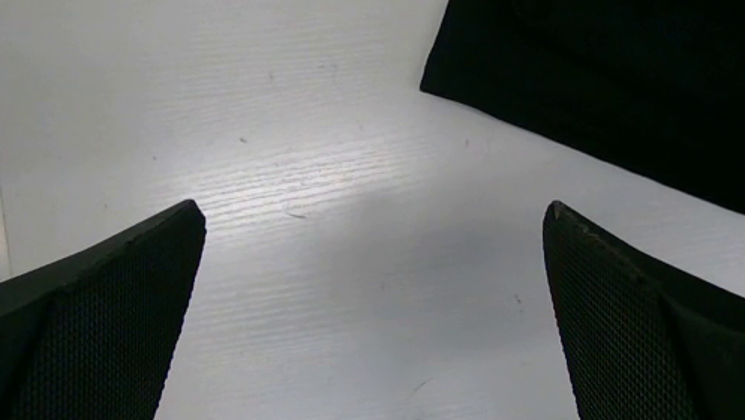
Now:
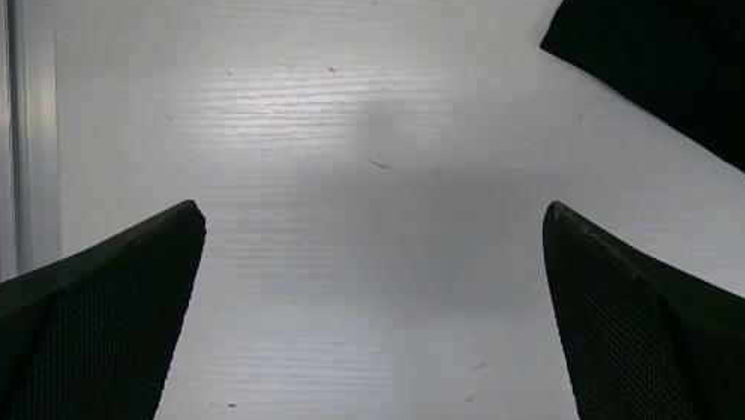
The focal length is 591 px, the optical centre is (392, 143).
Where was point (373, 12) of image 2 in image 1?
[272, 85]
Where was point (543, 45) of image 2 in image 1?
[422, 88]
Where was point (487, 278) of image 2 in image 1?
[412, 301]
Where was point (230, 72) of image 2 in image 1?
[154, 157]
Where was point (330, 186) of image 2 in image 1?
[257, 243]
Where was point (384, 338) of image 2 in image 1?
[328, 374]
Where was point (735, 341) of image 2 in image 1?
on the gripper
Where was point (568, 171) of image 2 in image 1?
[466, 193]
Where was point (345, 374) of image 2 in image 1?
[297, 415]
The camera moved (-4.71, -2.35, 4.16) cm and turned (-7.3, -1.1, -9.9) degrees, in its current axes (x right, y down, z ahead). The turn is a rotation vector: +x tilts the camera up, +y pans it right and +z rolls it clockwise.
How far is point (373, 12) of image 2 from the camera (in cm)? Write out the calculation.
Same point in image 1: (272, 85)
Lens distortion: small
Without the rotation = (272, 85) rotated by (7.3, 1.1, 9.9) degrees = (300, -11)
Disparity in x = 300 - 373 = -73 px
Pixels from centre = 300 - 392 = -92 px
Depth = (focal length · move right - pixels from centre · move ahead) / disparity = (591 · (-4.71) - (-92) · 4.16) / (-73) = (-2783.61 - (-382.72)) / (-73) = -2400.89 / (-73) = 32.9 cm
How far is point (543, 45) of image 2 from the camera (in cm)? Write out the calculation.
Same point in image 1: (422, 88)
Lens distortion: small
Without the rotation = (422, 88) rotated by (7.3, 1.1, 9.9) degrees = (450, 18)
Disparity in x = 450 - 543 = -93 px
Pixels from centre = 450 - 392 = 58 px
Depth = (focal length · move right - pixels from centre · move ahead) / disparity = (591 · (-4.71) - 58 · 4.16) / (-93) = (-2783.61 - 241.28) / (-93) = -3024.89 / (-93) = 32.5 cm
